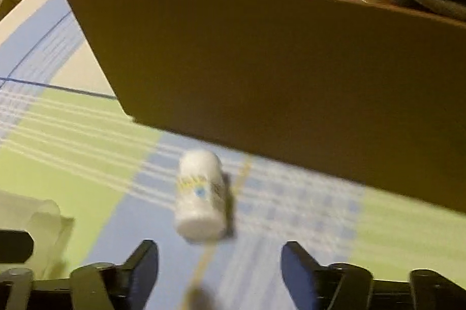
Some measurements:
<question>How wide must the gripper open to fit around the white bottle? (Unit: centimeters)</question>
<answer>3 cm</answer>
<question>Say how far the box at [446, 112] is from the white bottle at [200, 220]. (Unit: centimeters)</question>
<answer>13 cm</answer>
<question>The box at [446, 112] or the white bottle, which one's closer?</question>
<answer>The box</answer>
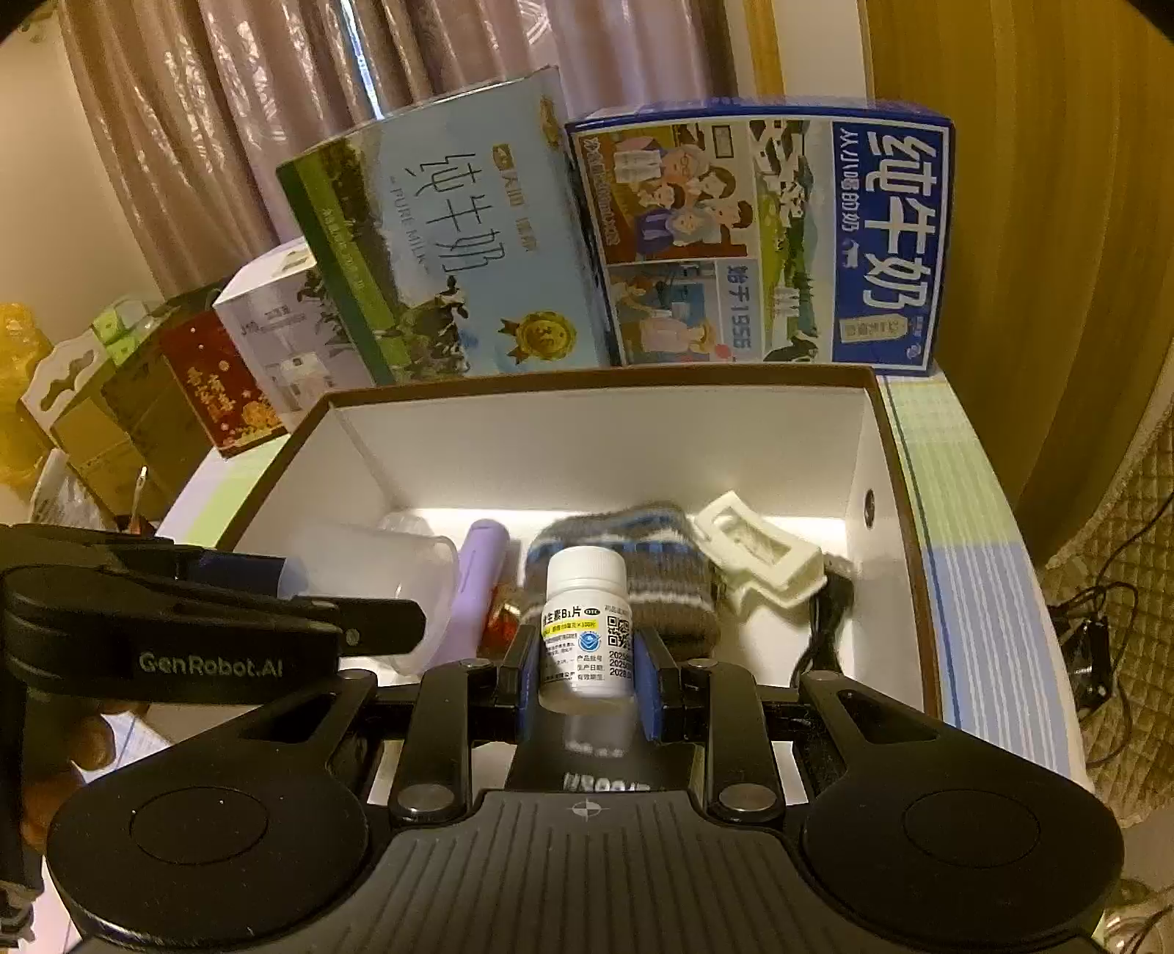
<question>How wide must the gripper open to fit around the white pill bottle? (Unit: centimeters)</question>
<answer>2 cm</answer>
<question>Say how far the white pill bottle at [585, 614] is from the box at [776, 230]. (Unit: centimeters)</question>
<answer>34 cm</answer>
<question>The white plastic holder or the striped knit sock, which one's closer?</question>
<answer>The striped knit sock</answer>
